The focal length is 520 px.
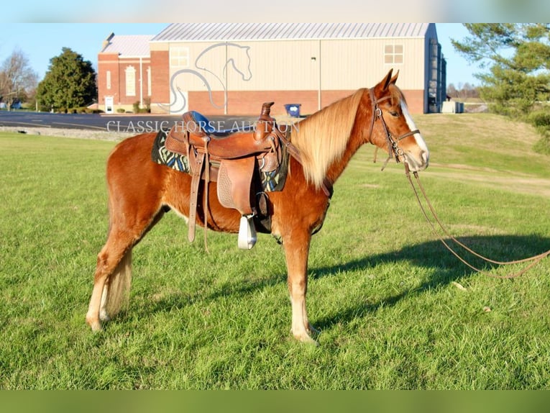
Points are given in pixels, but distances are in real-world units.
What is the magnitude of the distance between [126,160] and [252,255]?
2577mm

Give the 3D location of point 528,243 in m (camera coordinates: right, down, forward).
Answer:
(3.85, 0.56, 7.91)

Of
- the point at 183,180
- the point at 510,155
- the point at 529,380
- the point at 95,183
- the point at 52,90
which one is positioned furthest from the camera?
the point at 52,90

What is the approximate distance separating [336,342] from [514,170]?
2604cm

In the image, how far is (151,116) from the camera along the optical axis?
130 feet

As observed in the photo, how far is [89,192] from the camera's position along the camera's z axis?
11315 millimetres

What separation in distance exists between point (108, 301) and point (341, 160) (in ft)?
7.98

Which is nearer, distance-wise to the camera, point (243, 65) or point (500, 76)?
point (500, 76)

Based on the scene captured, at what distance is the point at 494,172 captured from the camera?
25.4m

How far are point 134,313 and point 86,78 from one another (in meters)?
61.8

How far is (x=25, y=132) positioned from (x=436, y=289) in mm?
26735

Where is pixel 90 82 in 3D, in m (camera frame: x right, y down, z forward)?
(-21.72, -14.63, 61.30)

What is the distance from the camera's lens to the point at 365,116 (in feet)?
14.6

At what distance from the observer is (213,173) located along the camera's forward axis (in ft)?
15.0

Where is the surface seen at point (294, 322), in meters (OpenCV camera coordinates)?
(0.16, 0.98, 4.37)

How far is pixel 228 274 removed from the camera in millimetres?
5871

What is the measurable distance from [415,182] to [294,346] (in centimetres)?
1088

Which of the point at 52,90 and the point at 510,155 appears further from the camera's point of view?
the point at 52,90

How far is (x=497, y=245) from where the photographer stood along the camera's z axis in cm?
761

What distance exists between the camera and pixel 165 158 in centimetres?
460

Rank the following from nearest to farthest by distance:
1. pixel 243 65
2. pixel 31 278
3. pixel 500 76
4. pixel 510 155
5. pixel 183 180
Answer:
pixel 183 180
pixel 31 278
pixel 500 76
pixel 510 155
pixel 243 65

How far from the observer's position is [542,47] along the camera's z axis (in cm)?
1920

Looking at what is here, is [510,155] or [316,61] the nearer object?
[510,155]
